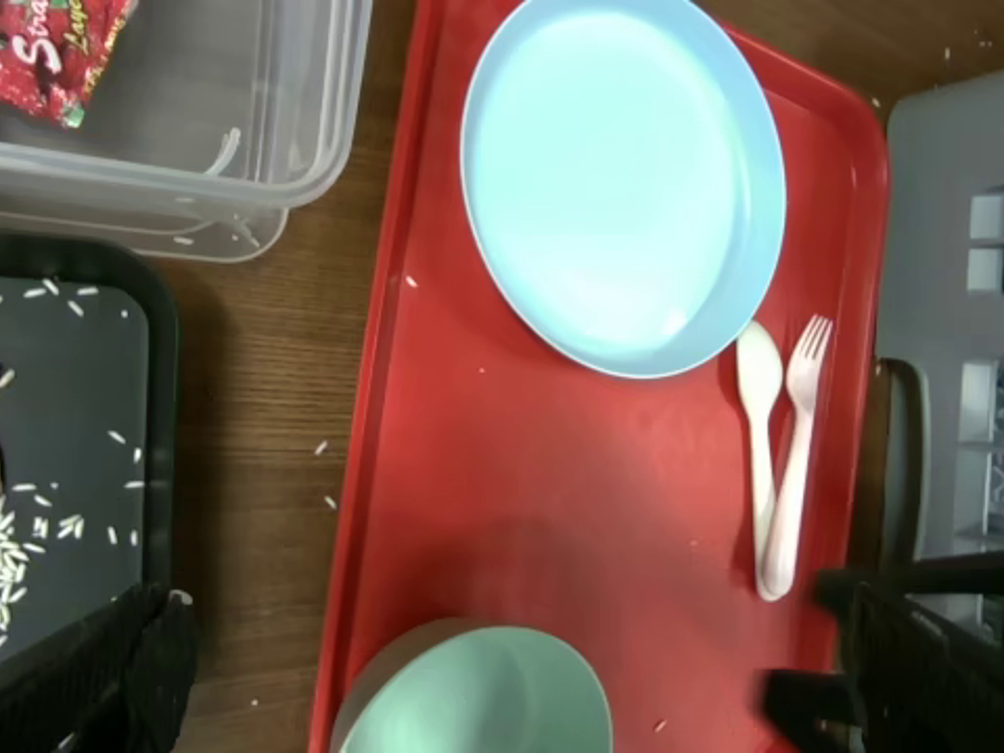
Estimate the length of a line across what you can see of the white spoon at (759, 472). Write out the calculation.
Actual size ≈ 14.9 cm
Opposite edges: (759, 323), (759, 590)
Size in the image = 590 − 323 = 267 px
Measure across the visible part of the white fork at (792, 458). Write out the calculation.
Actual size ≈ 16.0 cm
Opposite edges: (772, 596), (814, 317)
Size in the image = √((814 − 772)² + (596 − 317)²) = 282 px
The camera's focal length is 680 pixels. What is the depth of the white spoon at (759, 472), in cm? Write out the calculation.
Distance = focal length × actual size ÷ size in the image = 680 × 14.9 ÷ 267 = 37.9 cm
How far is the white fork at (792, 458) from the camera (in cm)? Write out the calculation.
Distance = focal length × actual size ÷ size in the image = 680 × 16.0 ÷ 282 = 38.6 cm
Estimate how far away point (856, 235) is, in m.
0.408
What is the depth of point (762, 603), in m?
0.385
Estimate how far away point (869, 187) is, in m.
0.406
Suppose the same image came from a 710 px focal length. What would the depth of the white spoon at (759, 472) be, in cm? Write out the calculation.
Distance = focal length × actual size ÷ size in the image = 710 × 14.9 ÷ 267 = 39.6 cm
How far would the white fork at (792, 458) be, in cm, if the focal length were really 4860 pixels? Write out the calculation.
Distance = focal length × actual size ÷ size in the image = 4860 × 16.0 ÷ 282 = 275.7 cm
